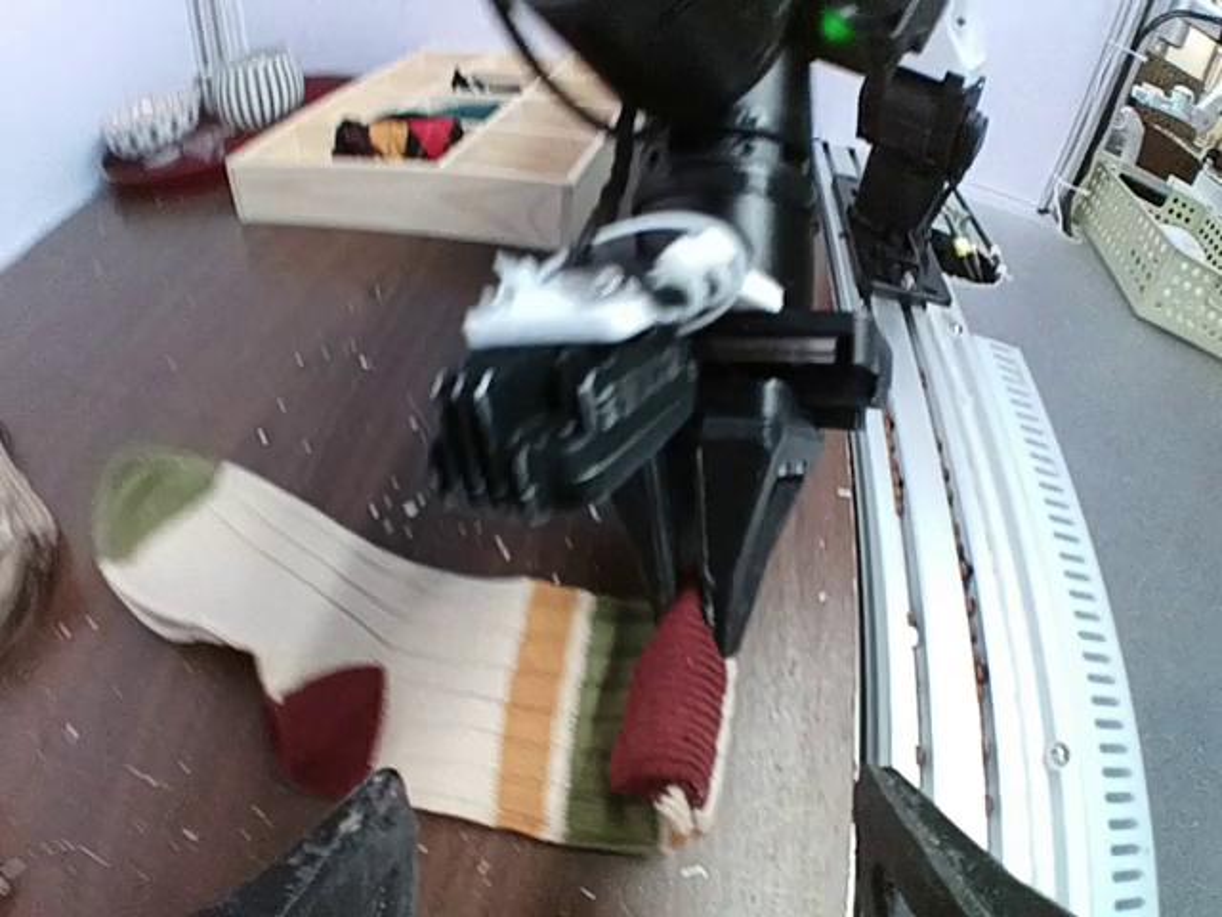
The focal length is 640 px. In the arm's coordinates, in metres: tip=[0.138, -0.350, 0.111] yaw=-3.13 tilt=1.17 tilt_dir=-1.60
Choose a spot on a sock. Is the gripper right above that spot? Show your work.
Sock: at (472, 686)
Where the gripper would land: (607, 875)
Error right in the image ≈ -0.046 m
Error up in the image ≈ 0.058 m
Image right, in the arm's axes = (cos(yaw), sin(yaw)) = (cos(-3.13), sin(-3.13)) = (-1.000, -0.012)
Image up, in the arm's axes = (-sin(yaw), cos(yaw)) = (0.012, -1.000)
Move = error right * image right + error up * image up = -0.046 * (-1.000, -0.012) + 0.058 * (0.012, -1.000) = (0.047, -0.057) m
New position = tip + move = (0.138, -0.350) + (0.047, -0.057) = (0.185, -0.407) m
Distance to move = sqrt(0.047^2 + (-0.057)^2) = 0.074 m
Lined up (within 0.02 m)? 0.074 >= 0.02, so no
